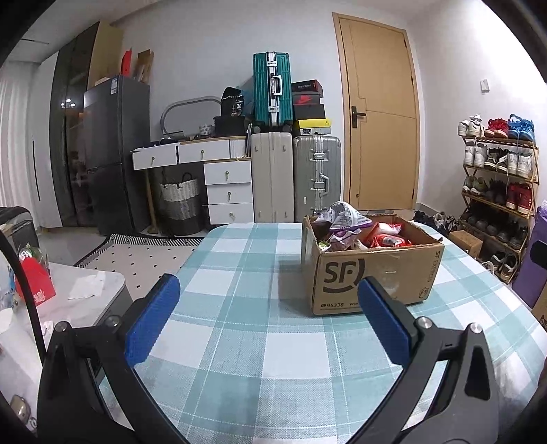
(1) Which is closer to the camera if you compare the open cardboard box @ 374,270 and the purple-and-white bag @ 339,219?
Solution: The open cardboard box.
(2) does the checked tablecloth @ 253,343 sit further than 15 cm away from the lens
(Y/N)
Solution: Y.
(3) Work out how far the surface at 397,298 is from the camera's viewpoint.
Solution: About 30 cm.
